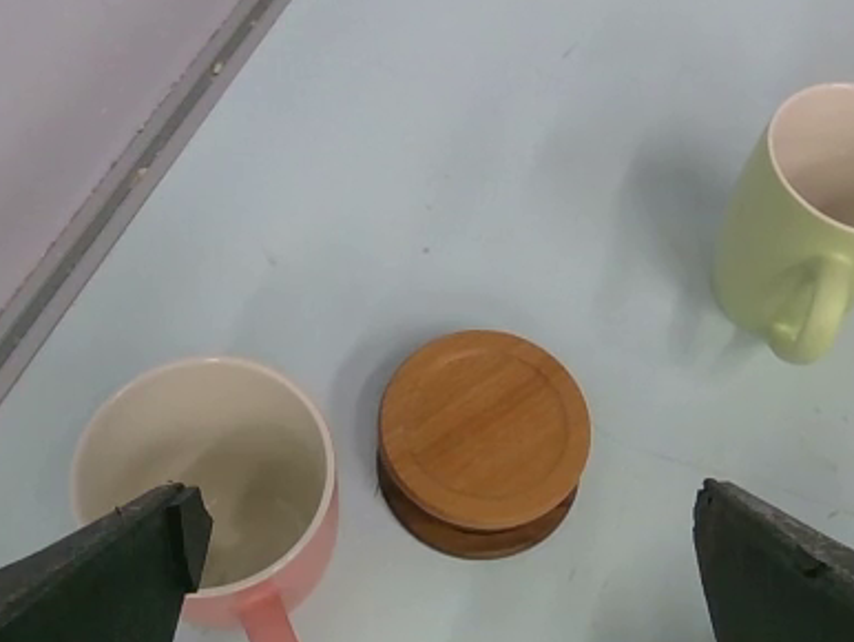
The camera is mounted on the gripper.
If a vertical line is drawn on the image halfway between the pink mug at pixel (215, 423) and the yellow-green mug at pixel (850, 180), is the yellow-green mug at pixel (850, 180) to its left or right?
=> right
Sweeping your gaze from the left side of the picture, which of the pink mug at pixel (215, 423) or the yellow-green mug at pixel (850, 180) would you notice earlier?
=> the pink mug
